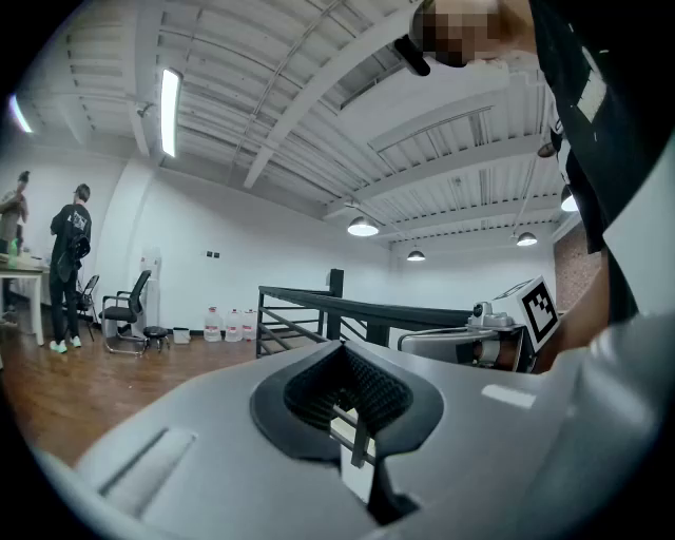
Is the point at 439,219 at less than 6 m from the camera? Yes
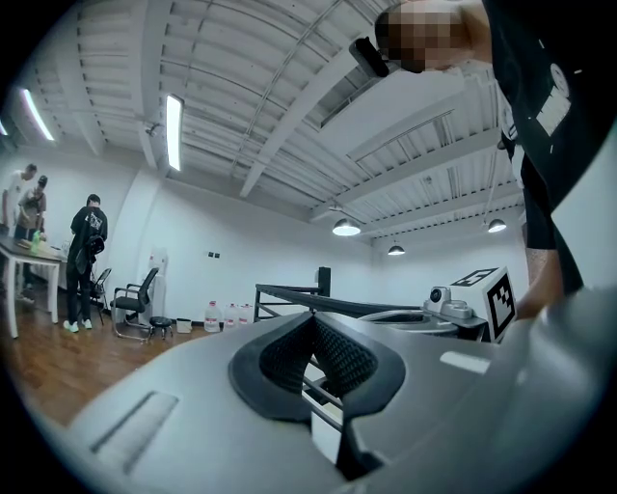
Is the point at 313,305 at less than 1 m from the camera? Yes
